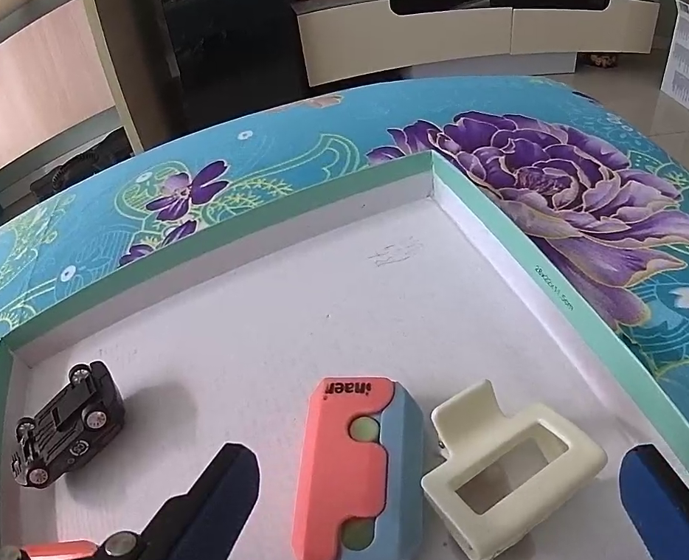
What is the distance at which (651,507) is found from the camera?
72 mm

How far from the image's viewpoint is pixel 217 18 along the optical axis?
1.017m

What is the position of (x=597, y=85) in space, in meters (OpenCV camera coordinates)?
(0.862, -0.728, 1.332)

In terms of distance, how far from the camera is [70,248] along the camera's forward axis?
1.023ft

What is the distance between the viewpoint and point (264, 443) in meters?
0.175

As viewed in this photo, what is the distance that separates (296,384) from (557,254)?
145mm

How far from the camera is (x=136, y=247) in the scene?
0.293m

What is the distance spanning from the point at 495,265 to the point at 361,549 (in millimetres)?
149

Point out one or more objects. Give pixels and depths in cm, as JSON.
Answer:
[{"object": "tray", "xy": [594, 325], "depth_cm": 15.2}, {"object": "car", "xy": [68, 435], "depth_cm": 16.8}]

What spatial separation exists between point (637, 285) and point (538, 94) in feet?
0.790

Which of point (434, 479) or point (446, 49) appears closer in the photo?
point (434, 479)

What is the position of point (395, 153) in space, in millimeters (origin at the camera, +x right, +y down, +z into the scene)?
(32, -87, 301)

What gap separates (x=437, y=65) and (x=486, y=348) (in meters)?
1.360

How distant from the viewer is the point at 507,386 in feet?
0.558

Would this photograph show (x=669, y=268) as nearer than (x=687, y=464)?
No

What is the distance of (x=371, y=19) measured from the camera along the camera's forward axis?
1128 millimetres

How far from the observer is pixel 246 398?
192 mm

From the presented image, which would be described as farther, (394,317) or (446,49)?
(446,49)
